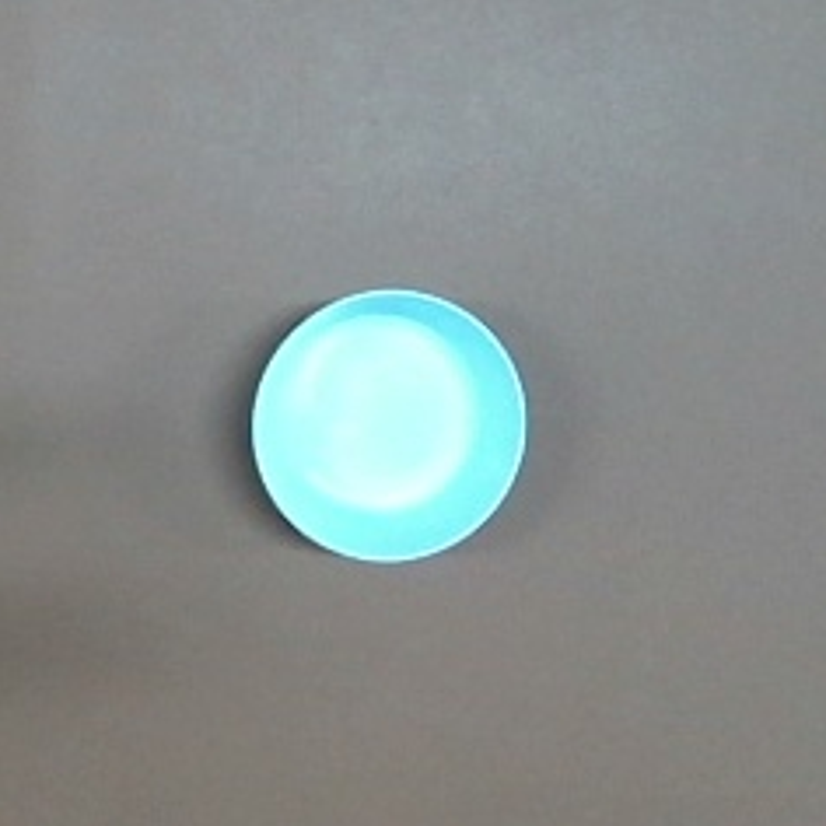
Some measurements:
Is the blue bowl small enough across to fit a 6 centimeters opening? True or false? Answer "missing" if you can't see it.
false
